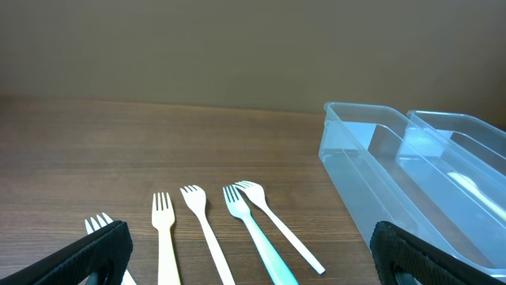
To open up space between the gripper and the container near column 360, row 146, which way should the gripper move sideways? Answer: left
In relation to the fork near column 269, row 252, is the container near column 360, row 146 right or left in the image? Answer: right
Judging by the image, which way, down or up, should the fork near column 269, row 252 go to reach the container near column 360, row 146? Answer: up
